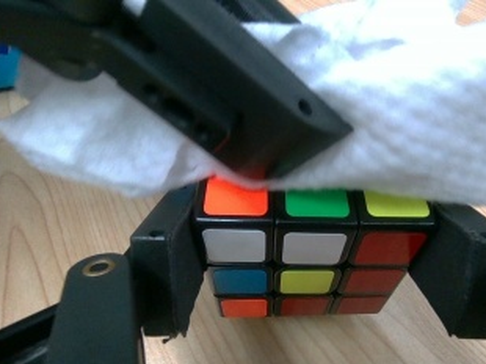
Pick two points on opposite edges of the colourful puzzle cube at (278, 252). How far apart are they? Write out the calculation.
Real size ≈ 5.2 cm
Opposite edges: (203, 245), (408, 264)
Apparent size = sqrt((408 - 203)^2 + (264 - 245)^2) = 206 px
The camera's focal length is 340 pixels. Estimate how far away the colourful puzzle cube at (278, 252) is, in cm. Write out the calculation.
Distance = focal length * real size / apparent size = 340 * 5.2 / 206 = 8.6 cm
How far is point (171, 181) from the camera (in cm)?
7.1
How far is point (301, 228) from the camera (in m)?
0.074
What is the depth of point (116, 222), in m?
0.162
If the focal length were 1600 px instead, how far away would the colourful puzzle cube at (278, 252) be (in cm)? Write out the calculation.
Distance = focal length * real size / apparent size = 1600 * 5.2 / 206 = 40.4 cm
